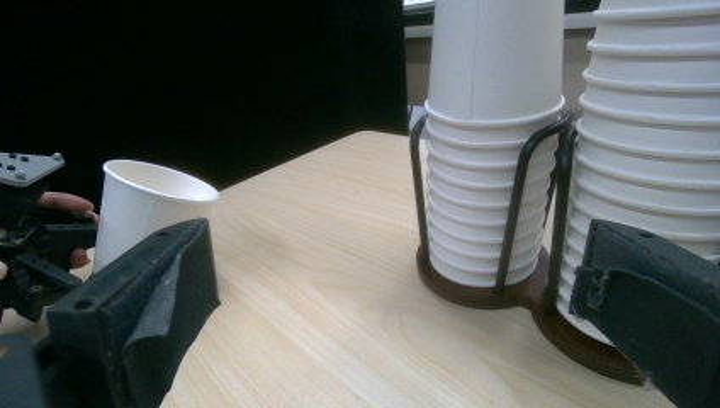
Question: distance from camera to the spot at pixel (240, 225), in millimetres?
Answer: 430 mm

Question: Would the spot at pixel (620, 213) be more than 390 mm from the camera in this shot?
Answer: no

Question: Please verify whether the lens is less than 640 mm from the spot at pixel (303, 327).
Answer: yes

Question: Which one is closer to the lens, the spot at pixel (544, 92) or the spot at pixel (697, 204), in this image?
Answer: the spot at pixel (697, 204)

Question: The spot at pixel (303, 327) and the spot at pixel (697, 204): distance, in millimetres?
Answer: 243 mm

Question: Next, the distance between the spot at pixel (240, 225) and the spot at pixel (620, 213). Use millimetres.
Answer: 366 mm

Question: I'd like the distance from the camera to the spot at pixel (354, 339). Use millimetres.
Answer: 264 mm

